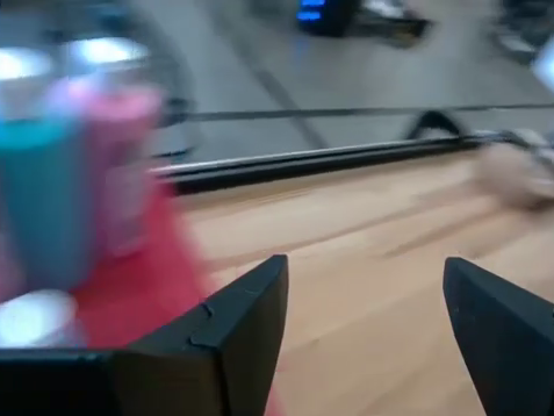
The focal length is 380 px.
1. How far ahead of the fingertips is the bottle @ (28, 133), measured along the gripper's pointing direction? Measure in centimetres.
9
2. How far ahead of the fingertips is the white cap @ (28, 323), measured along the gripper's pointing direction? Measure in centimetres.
4
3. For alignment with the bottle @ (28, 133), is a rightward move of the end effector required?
No.
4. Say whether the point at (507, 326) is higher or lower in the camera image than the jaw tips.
Lower.
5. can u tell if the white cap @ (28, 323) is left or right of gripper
left
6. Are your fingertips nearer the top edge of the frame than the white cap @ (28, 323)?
Yes.
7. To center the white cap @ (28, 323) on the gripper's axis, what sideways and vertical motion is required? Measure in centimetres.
left 14, then down 4
